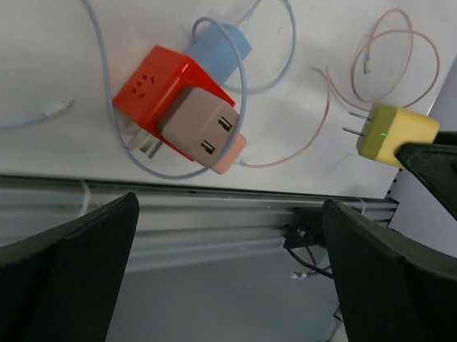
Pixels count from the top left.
Input: Is the blue charger's center x pixel coordinate greater than the yellow plug's?
Output: no
Input: If the blue charger and the yellow plug got mixed up and traded places, where would the blue charger sit relative to the yellow plug afterward, left or right?
Output: right
